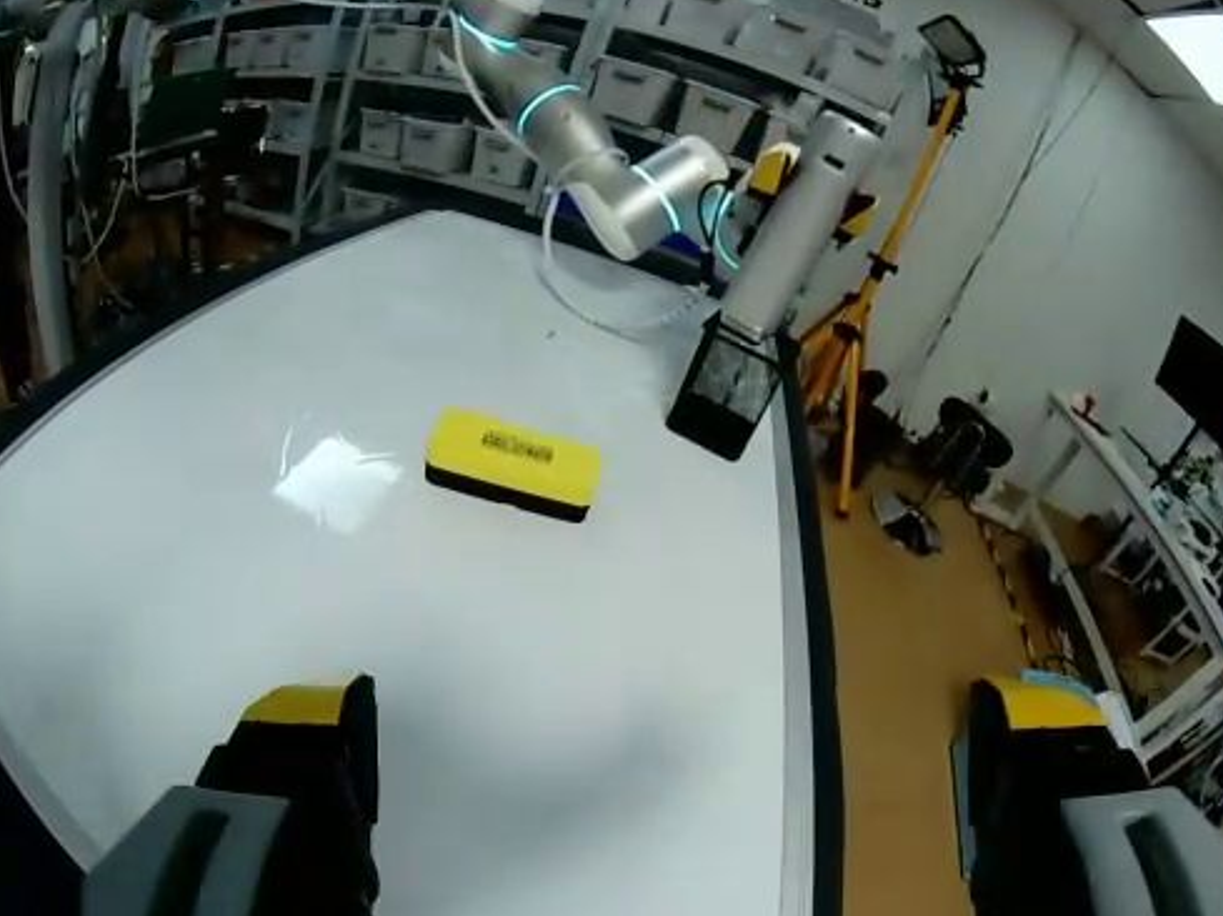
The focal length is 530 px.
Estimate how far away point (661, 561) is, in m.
0.330
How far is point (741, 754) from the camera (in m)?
0.238
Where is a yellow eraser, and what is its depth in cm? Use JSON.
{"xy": [478, 456], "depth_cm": 30.8}
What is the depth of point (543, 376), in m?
0.453
